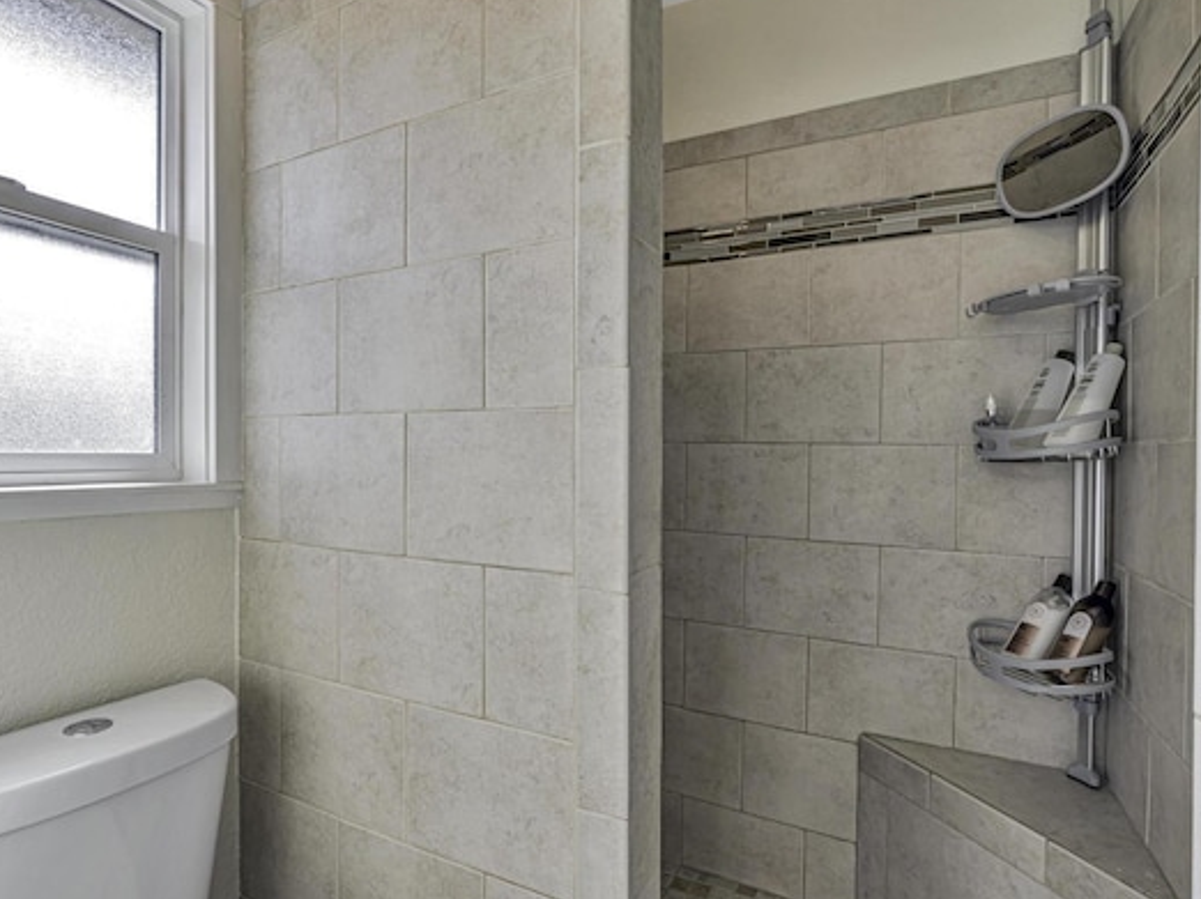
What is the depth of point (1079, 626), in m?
1.388
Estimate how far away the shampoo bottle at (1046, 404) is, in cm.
145.7
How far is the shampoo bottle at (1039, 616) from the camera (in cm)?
143.8
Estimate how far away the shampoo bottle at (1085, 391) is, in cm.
135.0
